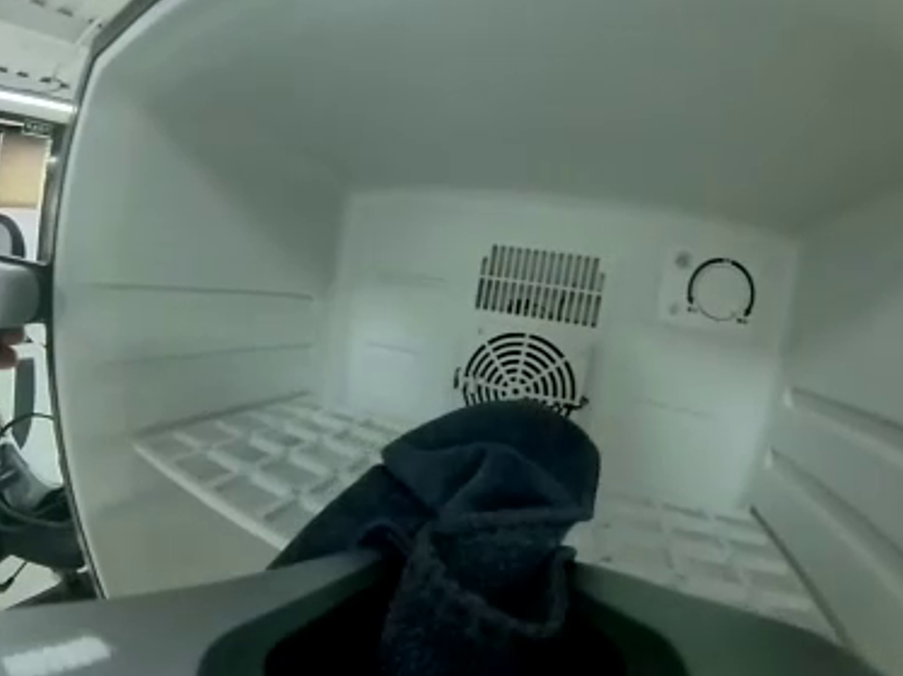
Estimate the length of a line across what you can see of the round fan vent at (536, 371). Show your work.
Physical size ≈ 7.4 cm
Edges: (468, 366), (574, 374)
Size in pixels = √((574 − 468)² + (374 − 366)²) = 106 px
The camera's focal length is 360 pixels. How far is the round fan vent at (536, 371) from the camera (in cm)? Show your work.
Depth = focal length × physical size ÷ size in pixels = 360 × 7.4 ÷ 106 = 25.1 cm
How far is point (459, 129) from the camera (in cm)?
16.9
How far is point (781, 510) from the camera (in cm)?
15.9
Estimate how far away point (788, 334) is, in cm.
18.5
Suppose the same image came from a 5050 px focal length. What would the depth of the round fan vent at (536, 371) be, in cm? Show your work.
Depth = focal length × physical size ÷ size in pixels = 5050 × 7.4 ÷ 106 = 352.5 cm
